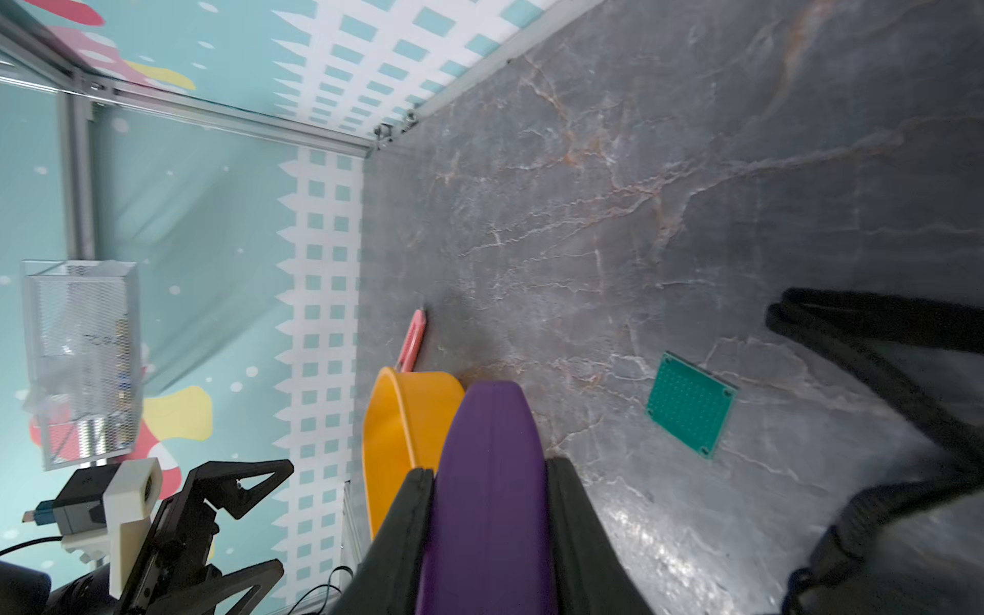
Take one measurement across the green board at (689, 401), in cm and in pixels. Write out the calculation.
True size ≈ 3.0 cm
Edges: (672, 434), (705, 373)
Size in the image = √((705 - 672)² + (434 - 373)²) = 69 px
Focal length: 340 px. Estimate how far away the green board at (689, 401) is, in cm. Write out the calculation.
Distance = focal length · true size / size in the image = 340 · 3.0 / 69 = 14.8 cm
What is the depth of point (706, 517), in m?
0.14
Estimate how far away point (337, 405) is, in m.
0.80
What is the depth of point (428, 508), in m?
0.07
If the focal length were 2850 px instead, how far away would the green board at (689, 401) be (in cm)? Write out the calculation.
Distance = focal length · true size / size in the image = 2850 · 3.0 / 69 = 123.9 cm
